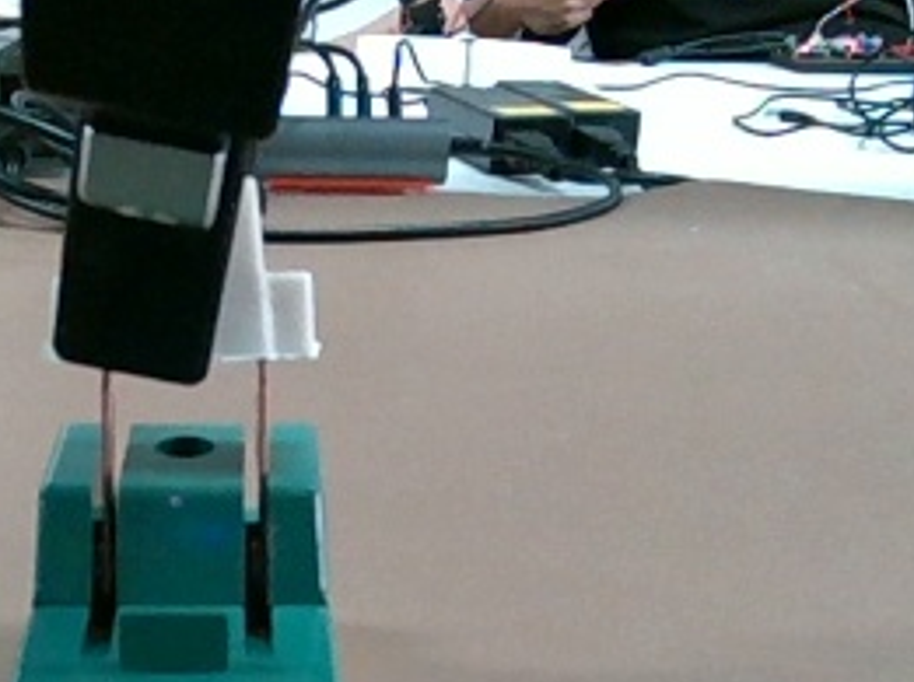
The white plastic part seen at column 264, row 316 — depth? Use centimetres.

19.2

